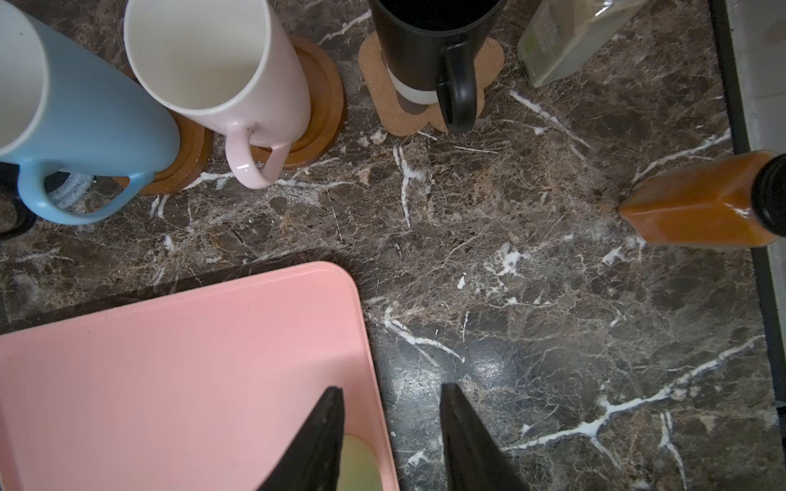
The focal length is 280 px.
Operator: The wooden disc at pixel x=328, y=93 — how much sideways and how much up or down to line up (cm)? Reply in plain English.
Robot: Translate 5.4 cm left and 8.9 cm up.
Operator: Is the gripper going to be short of the black cup at pixel x=429, y=46 even after moving 6 cm in the direction it points? Yes or no?
Robot: Yes.
Operator: In 3D, how far are the fingertips from the amber bottle at pixel x=697, y=208 (cm)? Reply in plain English.
Robot: Close to 22.9 cm.
Operator: Looking at the image, how far left or right of the fingertips is the paw-shaped coaster at pixel x=489, y=59 (cm)? Reply in plain English.
Robot: Roughly 8.9 cm right for the paw-shaped coaster at pixel x=489, y=59.
Operator: Would the wooden disc at pixel x=328, y=93 remain out ahead of the end effector after it moves 14 cm forward? Yes or no?
Robot: Yes.
